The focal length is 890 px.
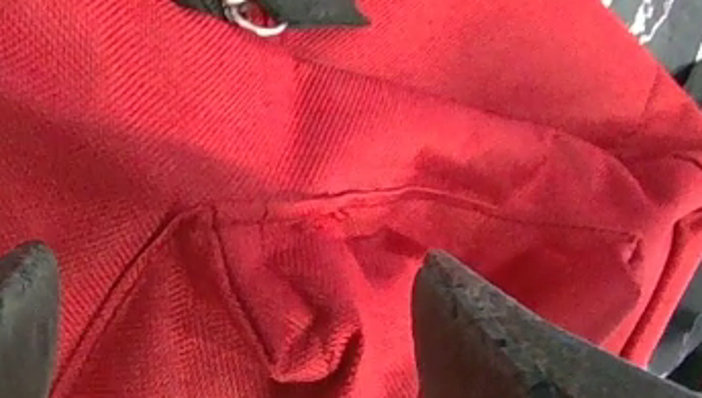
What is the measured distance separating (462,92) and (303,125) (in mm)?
65

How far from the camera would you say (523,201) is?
0.837ft

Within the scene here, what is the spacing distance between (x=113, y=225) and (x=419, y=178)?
0.09m

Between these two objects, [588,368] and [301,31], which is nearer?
[588,368]

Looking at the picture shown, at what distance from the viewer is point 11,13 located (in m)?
0.14

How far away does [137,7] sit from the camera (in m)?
0.16

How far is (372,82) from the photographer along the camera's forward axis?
216 millimetres

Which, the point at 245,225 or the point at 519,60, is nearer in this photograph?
the point at 245,225

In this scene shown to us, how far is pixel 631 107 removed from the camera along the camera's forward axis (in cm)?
28.6

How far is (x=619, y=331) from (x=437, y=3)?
11.3 centimetres

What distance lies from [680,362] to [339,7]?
1.430 feet

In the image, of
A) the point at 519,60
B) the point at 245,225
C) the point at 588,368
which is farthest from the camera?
the point at 519,60

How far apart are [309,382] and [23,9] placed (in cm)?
8.8

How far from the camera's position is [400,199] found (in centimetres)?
22.4

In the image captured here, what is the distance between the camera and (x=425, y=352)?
0.14 m

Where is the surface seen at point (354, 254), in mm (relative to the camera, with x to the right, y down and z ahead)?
(0, 12, 207)

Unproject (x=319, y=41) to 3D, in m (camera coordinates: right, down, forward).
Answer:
(-0.008, -0.038, 0.211)

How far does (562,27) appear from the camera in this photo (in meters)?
0.27

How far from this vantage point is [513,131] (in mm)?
252

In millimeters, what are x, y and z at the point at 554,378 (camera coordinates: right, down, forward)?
(20, 18, 92)

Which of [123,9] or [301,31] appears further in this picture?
[301,31]

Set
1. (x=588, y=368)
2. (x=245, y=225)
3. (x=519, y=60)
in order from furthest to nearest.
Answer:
(x=519, y=60) > (x=245, y=225) > (x=588, y=368)

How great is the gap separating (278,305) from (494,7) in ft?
0.39
